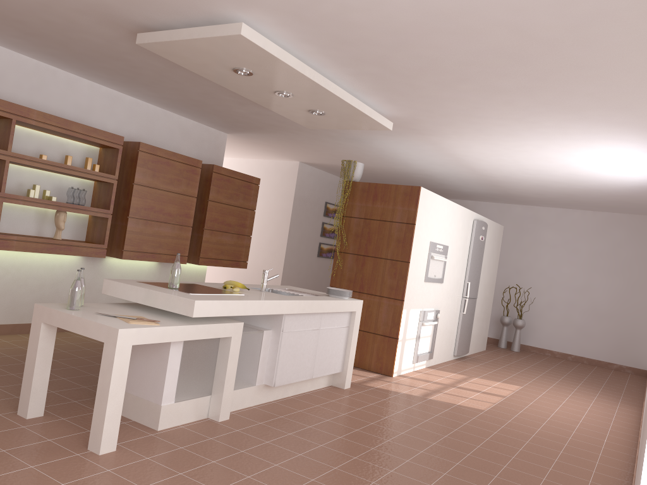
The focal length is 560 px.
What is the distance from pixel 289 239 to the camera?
8.73 metres

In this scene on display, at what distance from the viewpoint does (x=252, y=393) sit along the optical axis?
4039 millimetres

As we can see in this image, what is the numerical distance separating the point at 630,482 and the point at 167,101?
207 inches

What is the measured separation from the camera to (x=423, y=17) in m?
2.98

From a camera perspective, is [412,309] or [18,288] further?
[412,309]

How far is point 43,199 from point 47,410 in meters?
2.17

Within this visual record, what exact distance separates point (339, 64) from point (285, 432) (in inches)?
99.0

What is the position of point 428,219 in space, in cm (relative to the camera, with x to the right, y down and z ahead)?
(114, -25, 610)

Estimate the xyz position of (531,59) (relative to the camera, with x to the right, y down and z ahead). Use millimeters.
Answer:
(1231, -1085, 3324)

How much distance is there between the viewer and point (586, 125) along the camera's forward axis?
4.49 m

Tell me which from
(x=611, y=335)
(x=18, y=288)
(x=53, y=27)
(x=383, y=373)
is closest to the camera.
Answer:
(x=53, y=27)

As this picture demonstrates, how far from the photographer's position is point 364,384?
529cm

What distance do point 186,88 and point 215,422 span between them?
123 inches

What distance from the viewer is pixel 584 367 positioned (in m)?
8.68

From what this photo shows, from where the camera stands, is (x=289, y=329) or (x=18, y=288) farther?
(x=18, y=288)

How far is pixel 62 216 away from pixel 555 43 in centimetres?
430

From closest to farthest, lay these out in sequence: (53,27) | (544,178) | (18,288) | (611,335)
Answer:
(53,27)
(18,288)
(544,178)
(611,335)

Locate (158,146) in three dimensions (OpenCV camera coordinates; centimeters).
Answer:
(-186, -109, 632)

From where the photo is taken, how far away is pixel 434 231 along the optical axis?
632 cm

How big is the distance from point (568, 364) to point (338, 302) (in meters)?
5.71

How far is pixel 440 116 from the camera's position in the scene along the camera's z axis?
4878 millimetres

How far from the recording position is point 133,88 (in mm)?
5540
